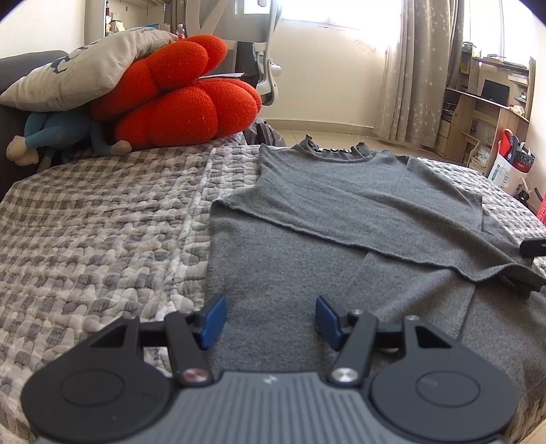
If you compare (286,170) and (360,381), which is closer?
(360,381)

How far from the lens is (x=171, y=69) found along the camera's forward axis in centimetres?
40.0

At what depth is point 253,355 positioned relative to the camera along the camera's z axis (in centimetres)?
13.0

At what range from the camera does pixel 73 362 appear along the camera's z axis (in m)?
0.05

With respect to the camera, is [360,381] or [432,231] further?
[432,231]

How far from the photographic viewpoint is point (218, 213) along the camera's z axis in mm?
248

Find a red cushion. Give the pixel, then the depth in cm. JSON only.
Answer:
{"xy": [177, 102], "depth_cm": 41.4}

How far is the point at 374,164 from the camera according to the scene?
1.261 feet

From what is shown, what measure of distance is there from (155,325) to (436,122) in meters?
2.69

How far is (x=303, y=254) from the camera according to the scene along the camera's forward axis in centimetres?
20.8

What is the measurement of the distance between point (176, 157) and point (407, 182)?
0.37 m

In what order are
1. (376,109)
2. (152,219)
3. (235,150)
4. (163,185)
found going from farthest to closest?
(376,109) > (235,150) > (163,185) > (152,219)

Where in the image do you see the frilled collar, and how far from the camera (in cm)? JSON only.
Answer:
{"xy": [333, 153], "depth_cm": 40.4}

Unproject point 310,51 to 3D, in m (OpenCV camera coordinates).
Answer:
(0.356, -1.651, 1.764)

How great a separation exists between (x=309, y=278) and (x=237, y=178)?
0.19 metres

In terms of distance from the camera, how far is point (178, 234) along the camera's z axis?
0.24 m

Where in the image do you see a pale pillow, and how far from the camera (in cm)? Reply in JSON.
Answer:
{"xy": [89, 73], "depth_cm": 31.0}

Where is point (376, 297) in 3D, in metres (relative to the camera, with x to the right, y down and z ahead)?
(0.076, 0.041, 0.166)

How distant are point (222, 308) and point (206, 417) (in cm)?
8.4

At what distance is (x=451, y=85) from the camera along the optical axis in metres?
1.72
